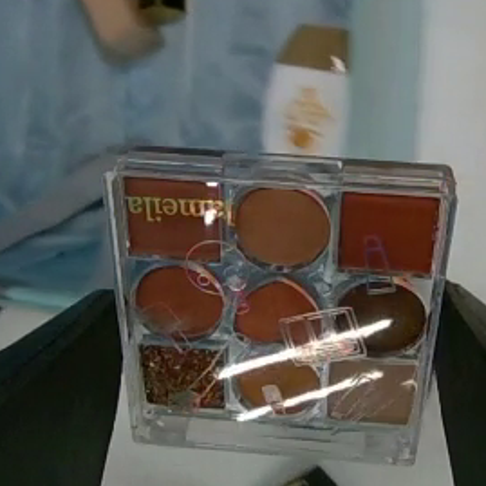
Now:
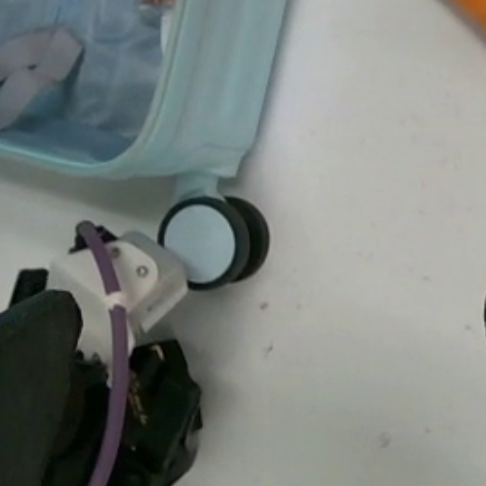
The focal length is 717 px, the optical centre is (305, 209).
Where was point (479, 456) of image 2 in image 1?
out of view
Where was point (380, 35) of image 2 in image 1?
out of view
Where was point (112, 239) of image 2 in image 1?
hidden
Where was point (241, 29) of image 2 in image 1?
[393, 130]
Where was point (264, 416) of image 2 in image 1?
out of view
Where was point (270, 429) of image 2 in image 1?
out of view
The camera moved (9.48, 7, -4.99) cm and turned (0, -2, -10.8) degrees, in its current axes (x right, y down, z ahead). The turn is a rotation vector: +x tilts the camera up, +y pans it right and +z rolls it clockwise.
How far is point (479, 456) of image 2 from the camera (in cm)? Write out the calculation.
Match in image 1: out of view, so can't triangulate
Estimated depth ≈ 38.2 cm
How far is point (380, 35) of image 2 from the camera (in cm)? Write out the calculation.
Match in image 1: out of view, so can't triangulate
Estimated depth ≈ 41.5 cm
